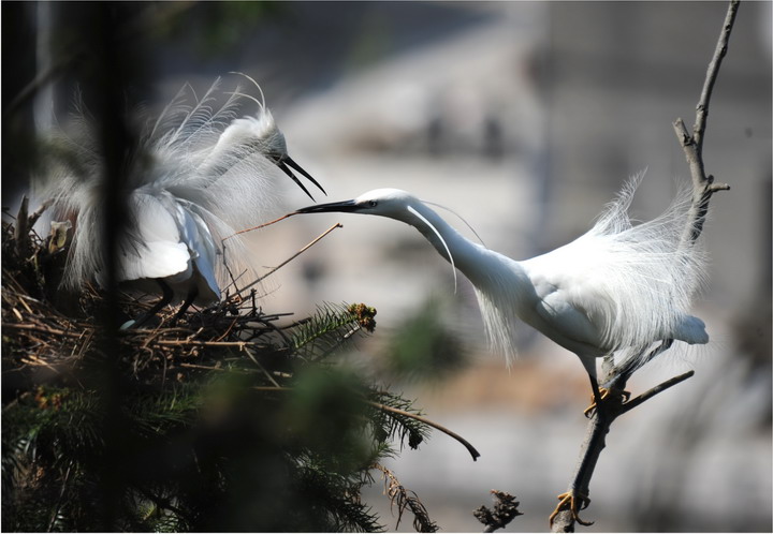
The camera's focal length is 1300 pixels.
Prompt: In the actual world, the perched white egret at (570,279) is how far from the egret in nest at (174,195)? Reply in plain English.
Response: I get 0.58m.

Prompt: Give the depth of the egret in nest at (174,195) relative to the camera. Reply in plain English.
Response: Roughly 1.79m.

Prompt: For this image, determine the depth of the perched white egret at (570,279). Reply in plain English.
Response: 1.88m or so.

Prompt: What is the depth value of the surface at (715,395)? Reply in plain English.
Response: That's 2.40m.

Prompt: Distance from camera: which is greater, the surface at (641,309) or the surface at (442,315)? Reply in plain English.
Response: The surface at (641,309) is further away.

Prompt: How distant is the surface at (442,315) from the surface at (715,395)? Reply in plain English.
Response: roughly 1.41m

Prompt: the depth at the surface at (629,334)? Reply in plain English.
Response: The depth is 1.82m.

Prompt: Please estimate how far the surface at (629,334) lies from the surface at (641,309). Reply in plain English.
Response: Around 0.04m.

